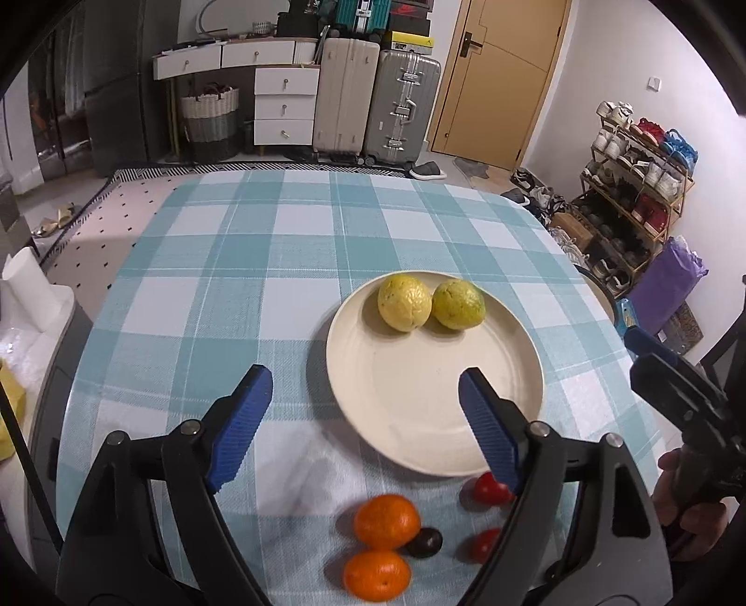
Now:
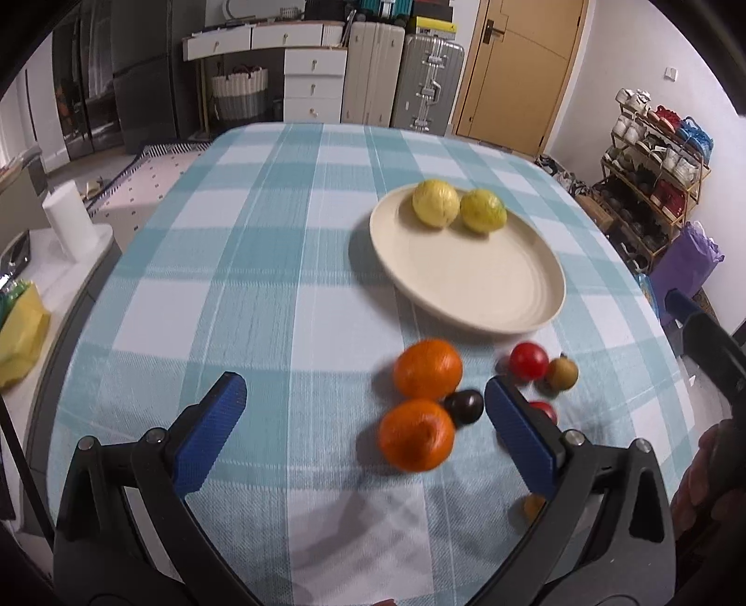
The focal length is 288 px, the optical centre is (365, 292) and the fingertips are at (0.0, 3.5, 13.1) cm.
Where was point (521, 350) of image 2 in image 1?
[486, 482]
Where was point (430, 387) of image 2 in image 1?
[387, 544]
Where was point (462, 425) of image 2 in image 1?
[419, 561]
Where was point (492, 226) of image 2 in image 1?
[468, 325]
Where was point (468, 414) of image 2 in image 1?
[426, 551]
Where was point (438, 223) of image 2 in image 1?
[406, 329]
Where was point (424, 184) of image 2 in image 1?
[392, 281]
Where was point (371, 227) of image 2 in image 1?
[329, 350]
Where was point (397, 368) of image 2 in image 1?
[357, 517]
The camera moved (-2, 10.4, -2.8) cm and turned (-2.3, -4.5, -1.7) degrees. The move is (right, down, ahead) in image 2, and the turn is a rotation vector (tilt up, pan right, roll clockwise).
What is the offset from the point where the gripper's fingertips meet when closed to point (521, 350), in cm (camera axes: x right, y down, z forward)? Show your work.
In image 1: (486, 482)
Lens distortion: too large to triangulate
Depth ≈ 20.8 cm
Right of the camera ≈ 12.8 cm
Down from the camera ≈ 4.8 cm
Offset = (right, down, depth) - fingertips = (12.8, 4.8, 20.8) - (0.0, 3.5, 13.1) = (12.8, 1.3, 7.7) cm
If I closed now, would that point be between the fingertips? no
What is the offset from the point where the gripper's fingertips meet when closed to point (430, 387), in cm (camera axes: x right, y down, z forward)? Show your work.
In image 1: (387, 544)
Lens distortion: too large to triangulate
Depth ≈ 17.2 cm
Right of the camera ≈ 4.1 cm
Down from the camera ≈ 6.1 cm
Offset = (right, down, depth) - fingertips = (4.1, 6.1, 17.2) - (0.0, 3.5, 13.1) = (4.1, 2.6, 4.1) cm
If I closed now, would that point be between the fingertips? no
